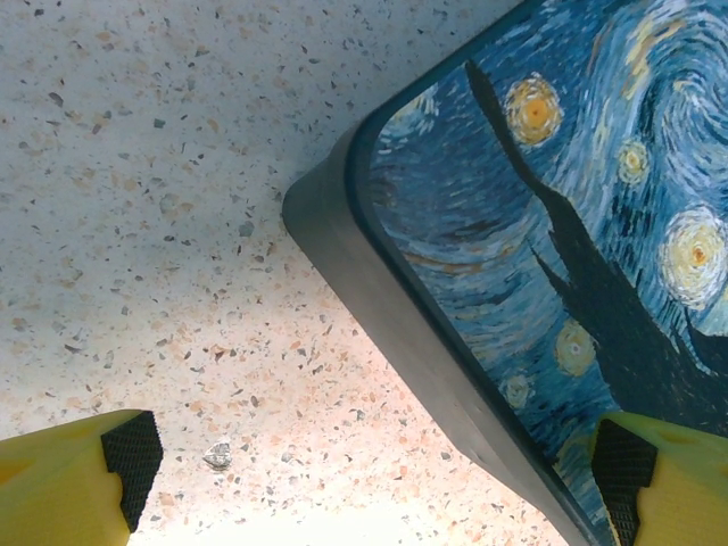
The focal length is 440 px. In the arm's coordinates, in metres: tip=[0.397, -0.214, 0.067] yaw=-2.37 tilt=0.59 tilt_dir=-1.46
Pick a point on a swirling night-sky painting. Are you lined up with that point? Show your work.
Swirling night-sky painting: pixel (546, 228)
Spot straight below the gripper: (305, 372)
Offset right in the picture: about 0.032 m
Offset up in the picture: about 0.043 m
Picture right, in the arm's axes = (cos(yaw), sin(yaw)) = (cos(-2.37), sin(-2.37)) = (-0.717, -0.697)
Picture up, in the arm's axes = (-sin(yaw), cos(yaw)) = (0.697, -0.717)
Move = offset right * picture right + offset up * picture up = 0.032 * (-0.717, -0.697) + 0.043 * (0.697, -0.717) = (0.007, -0.053) m
Target = tip + move = (0.397, -0.214) + (0.007, -0.053) = (0.404, -0.267) m
Distance to move = sqrt(0.007^2 + (-0.053)^2) = 0.053 m
Lined up (within 0.02 m)? 0.053 >= 0.02, so no
